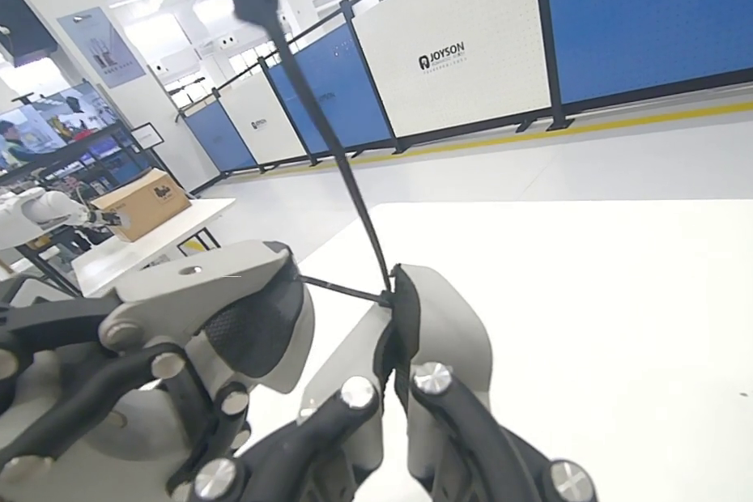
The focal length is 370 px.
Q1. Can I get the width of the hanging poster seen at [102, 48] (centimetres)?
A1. Just about 46.1 cm.

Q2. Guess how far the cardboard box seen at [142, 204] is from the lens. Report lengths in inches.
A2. Depth: 56.9 in.

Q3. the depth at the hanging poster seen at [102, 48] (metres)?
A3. Around 4.140 m.

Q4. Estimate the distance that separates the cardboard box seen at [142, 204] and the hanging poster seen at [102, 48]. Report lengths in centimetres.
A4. Around 441.2 cm.

